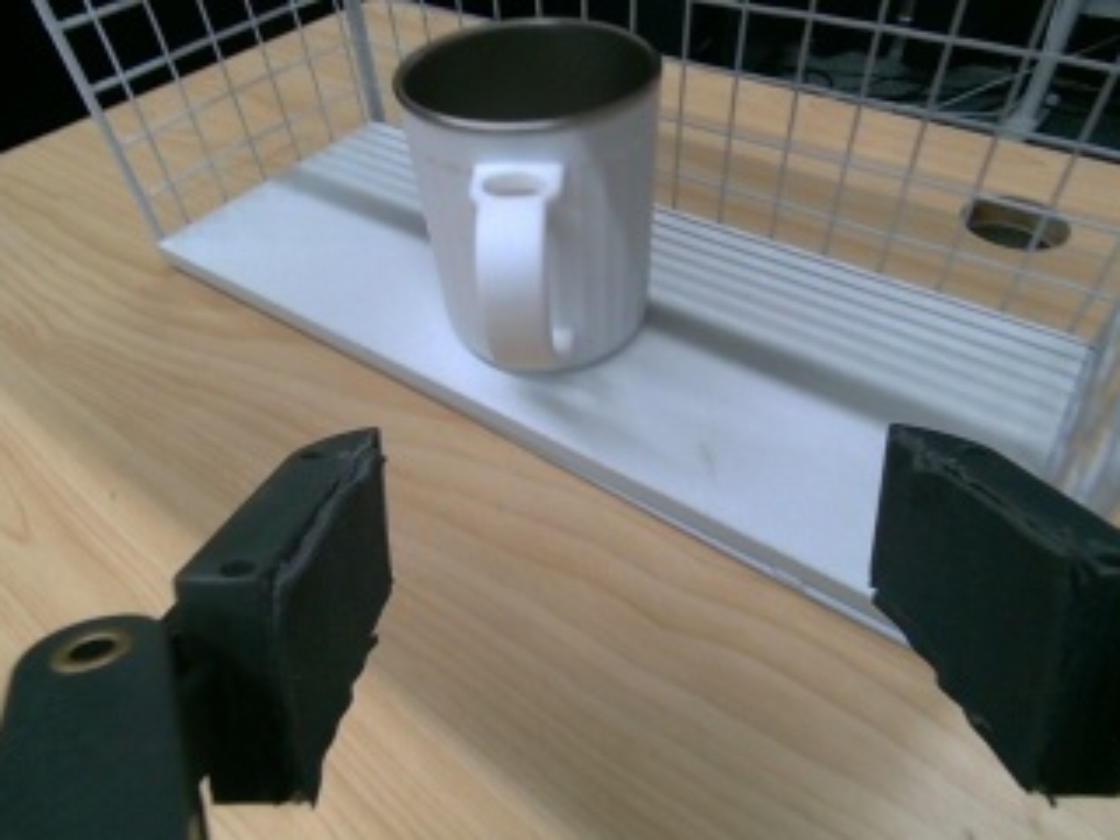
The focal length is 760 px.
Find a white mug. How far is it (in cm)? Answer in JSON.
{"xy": [526, 96], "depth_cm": 28.9}
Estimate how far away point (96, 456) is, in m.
0.297
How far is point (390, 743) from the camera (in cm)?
21.6
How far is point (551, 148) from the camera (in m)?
0.219
